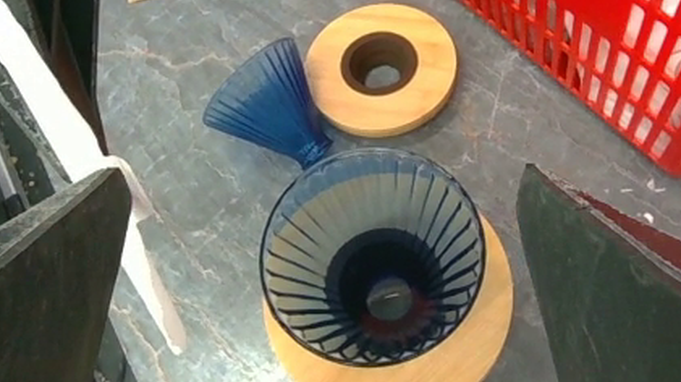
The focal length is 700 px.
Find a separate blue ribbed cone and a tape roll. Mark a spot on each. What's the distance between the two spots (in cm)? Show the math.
Separate blue ribbed cone: pixel (259, 109), depth ≈ 51.0 cm
Tape roll: pixel (382, 36), depth ≈ 56.5 cm
Gap across the image ≈ 11.0 cm
Depth gap = 56.5 − 51.0 = 5.5 cm
Distance = √(gap across the image² + depth gap²) = √(11.0² + 5.5²) = 12.3 cm
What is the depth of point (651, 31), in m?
0.381
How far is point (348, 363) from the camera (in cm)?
27.1
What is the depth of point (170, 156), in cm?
57.0
